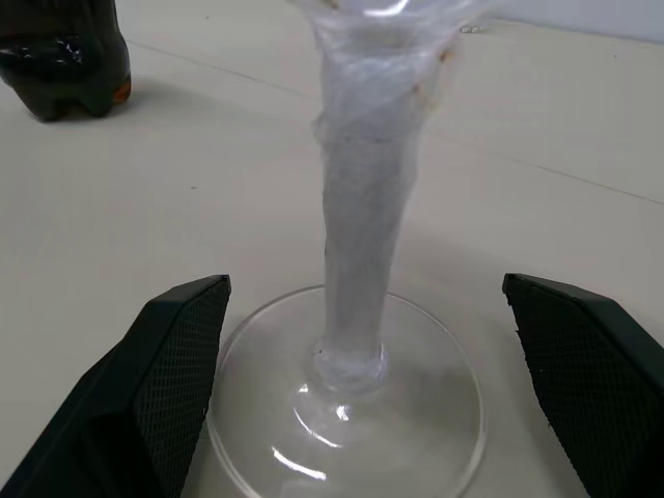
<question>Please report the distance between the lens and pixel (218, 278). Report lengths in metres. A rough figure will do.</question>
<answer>The camera is 0.09 m from pixel (218, 278).</answer>
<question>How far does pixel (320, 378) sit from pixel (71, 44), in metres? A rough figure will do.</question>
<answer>I'd say 0.20 m.</answer>
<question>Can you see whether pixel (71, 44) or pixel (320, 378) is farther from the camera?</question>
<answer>Pixel (71, 44), by depth.</answer>
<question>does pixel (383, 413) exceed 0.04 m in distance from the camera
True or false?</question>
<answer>true</answer>
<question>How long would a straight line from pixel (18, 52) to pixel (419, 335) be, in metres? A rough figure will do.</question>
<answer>~0.22 m</answer>
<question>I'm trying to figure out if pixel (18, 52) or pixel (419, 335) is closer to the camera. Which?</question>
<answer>pixel (419, 335)</answer>
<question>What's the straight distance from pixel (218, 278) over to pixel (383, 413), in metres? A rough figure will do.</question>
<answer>Around 0.05 m, point to point.</answer>
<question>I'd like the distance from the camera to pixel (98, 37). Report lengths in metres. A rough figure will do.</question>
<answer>The depth is 0.21 m.</answer>
